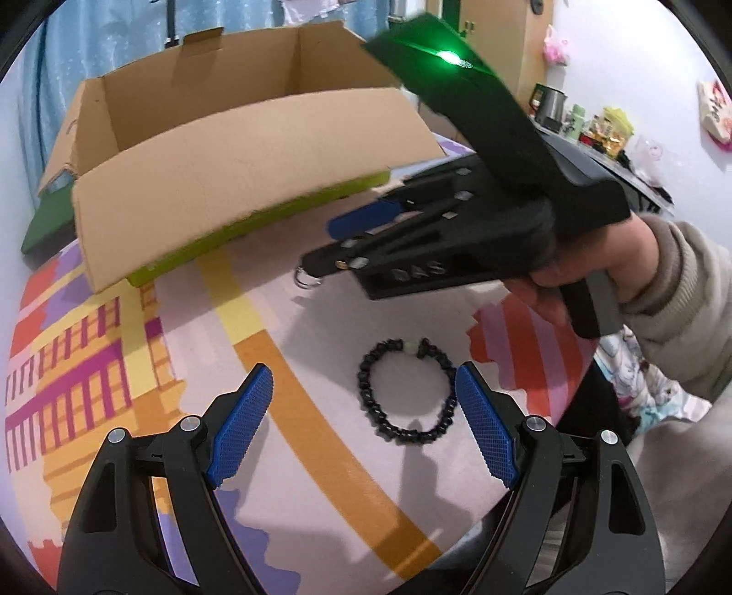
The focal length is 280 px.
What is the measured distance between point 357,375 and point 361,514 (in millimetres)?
81

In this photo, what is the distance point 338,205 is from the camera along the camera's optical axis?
28.3 centimetres

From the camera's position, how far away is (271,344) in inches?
6.93

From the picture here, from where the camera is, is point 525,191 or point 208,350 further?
point 208,350

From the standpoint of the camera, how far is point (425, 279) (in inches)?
4.38

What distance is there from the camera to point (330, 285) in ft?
0.694

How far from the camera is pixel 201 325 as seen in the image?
7.11 inches

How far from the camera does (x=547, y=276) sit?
116 mm

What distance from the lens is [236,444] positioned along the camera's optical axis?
0.259ft

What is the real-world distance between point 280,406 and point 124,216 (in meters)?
0.154

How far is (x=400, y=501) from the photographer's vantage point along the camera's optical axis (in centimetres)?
11.8

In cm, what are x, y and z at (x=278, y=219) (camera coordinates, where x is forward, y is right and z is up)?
(26.3, -8.2, 7.8)

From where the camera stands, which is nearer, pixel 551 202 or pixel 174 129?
pixel 551 202

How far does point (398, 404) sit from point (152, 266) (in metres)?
0.229

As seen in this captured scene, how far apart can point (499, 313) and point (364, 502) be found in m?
0.163

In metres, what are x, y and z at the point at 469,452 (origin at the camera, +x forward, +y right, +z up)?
(0.135, 0.061, -0.087)

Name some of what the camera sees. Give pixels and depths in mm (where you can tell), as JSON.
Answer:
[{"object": "patterned tablecloth", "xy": [256, 294], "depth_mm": 203}, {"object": "black bead bracelet", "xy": [367, 394]}, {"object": "ring", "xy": [304, 277]}]

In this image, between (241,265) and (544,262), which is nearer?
(544,262)
